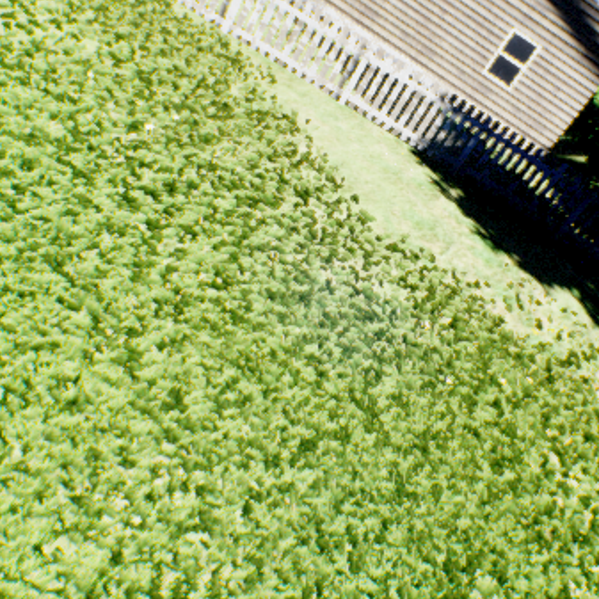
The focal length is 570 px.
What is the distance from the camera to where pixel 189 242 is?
201 inches

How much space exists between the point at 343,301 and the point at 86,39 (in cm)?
464

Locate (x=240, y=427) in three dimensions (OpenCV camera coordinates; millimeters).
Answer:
(-340, 782, 3976)

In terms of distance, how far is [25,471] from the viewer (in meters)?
3.24

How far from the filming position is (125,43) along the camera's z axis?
7.19 m

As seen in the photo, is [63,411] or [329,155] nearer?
[63,411]

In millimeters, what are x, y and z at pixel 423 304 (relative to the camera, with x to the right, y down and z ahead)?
(1363, 33, 6102)

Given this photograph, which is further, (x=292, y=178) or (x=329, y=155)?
(x=329, y=155)

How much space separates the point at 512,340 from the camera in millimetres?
6563

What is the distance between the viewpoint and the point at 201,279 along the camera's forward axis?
188 inches

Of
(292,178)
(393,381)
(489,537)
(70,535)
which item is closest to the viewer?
(70,535)

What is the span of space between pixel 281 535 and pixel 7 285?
224 cm

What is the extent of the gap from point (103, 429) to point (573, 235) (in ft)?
31.0

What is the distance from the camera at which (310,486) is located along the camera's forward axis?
12.6ft

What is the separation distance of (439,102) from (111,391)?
796cm

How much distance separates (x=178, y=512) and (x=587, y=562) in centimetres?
320

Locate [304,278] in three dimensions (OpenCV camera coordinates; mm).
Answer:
(77, -231, 5368)

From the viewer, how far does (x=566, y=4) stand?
551 inches

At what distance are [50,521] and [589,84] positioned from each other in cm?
1690

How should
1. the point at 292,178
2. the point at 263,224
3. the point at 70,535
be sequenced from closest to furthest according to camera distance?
the point at 70,535, the point at 263,224, the point at 292,178

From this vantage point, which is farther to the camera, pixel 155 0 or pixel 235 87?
pixel 155 0

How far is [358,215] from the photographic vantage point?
7.03m

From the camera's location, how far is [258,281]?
16.7 ft
